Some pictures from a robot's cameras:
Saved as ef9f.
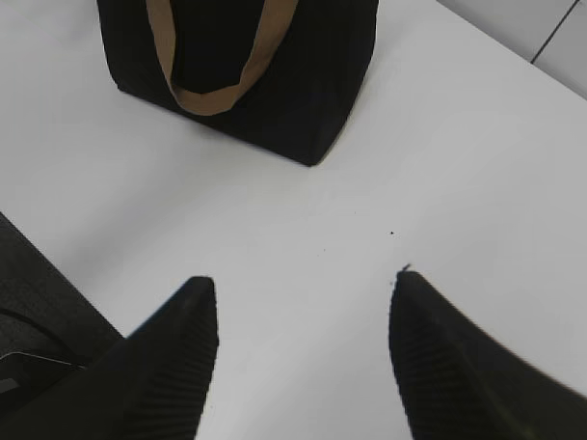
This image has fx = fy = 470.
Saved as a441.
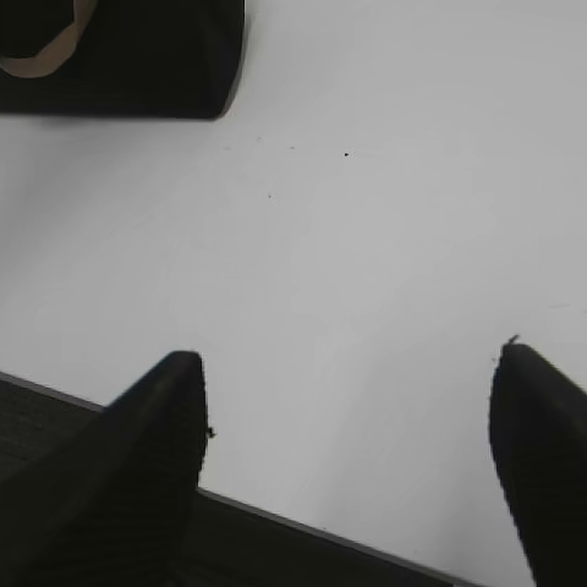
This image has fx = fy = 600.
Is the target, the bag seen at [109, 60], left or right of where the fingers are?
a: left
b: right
a

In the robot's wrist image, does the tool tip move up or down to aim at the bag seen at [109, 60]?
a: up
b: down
a

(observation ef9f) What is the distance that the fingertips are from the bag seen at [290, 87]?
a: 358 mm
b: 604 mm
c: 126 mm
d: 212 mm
a

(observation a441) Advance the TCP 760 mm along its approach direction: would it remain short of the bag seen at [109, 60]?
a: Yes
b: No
b

